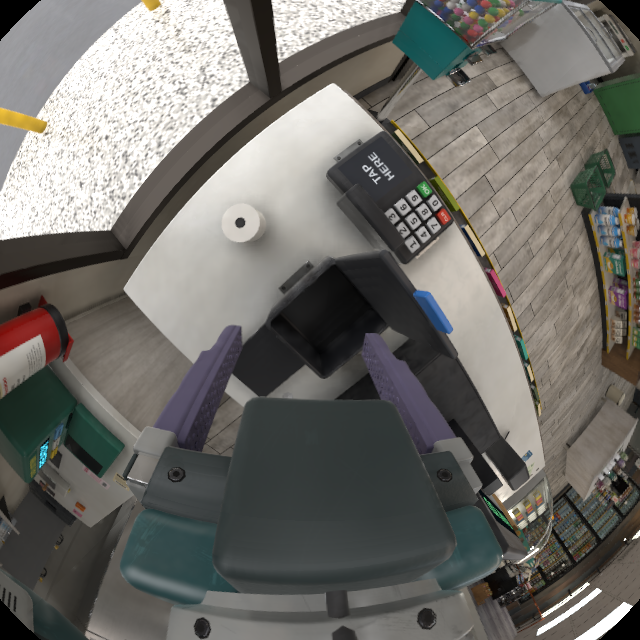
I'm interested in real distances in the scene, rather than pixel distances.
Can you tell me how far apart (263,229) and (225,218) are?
0.08 meters

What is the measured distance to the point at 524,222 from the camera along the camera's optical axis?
137.3cm

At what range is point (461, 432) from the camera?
1.475ft

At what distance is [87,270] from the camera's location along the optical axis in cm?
57.3

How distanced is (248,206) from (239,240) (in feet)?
0.19

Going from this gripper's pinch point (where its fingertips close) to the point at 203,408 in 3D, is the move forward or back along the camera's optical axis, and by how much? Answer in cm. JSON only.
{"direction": "back", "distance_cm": 8.1}

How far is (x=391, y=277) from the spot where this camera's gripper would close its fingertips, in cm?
11.6

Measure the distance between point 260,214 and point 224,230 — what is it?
0.07m

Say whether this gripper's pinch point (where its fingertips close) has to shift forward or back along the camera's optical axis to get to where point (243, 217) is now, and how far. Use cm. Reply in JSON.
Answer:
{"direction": "forward", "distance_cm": 20.5}

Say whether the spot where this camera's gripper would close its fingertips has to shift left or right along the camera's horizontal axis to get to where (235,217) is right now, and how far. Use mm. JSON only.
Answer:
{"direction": "left", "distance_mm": 124}

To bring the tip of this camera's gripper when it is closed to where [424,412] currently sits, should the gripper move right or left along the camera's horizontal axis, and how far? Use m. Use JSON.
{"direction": "right", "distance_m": 0.053}

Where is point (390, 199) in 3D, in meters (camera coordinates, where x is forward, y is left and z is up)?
(0.415, -0.127, 0.217)

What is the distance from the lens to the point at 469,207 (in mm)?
1331

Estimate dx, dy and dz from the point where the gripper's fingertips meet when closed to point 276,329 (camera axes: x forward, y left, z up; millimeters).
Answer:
(249, 60, -2)

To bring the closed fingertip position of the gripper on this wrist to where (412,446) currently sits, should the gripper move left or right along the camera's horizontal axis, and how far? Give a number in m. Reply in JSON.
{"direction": "right", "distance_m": 0.027}

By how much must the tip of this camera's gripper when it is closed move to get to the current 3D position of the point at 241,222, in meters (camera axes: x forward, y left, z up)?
(0.207, 0.114, 0.169)

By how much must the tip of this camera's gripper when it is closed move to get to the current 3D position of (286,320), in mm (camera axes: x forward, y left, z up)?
(332, 55, 13)

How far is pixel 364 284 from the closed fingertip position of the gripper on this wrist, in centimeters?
18.9

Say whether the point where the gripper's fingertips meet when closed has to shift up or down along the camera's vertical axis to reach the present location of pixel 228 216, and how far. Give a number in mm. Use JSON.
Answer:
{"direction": "up", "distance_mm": 180}

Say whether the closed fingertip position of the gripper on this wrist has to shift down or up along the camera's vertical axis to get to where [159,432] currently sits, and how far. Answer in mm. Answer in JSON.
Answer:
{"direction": "down", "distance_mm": 22}
